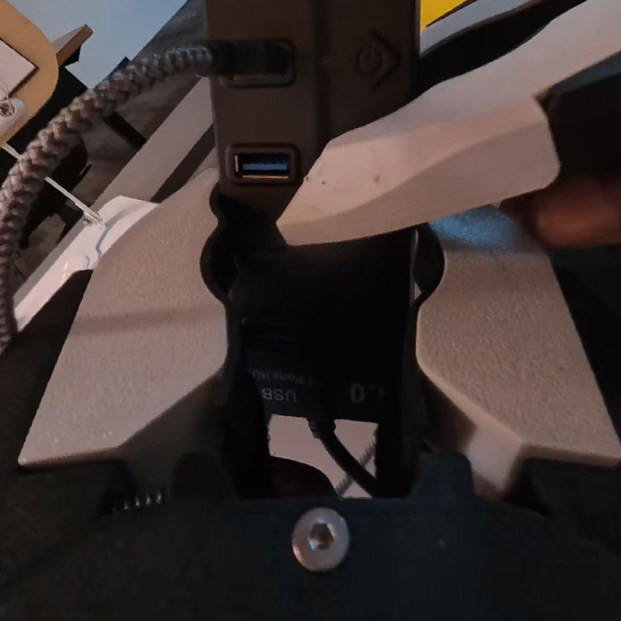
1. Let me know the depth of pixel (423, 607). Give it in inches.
2 inches from the camera.
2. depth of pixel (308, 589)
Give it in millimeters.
It's 53 millimeters away.
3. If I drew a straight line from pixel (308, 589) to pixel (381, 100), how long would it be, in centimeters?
Around 8 centimeters.
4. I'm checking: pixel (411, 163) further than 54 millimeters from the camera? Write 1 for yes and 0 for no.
1
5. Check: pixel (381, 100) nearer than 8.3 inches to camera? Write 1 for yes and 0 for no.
1
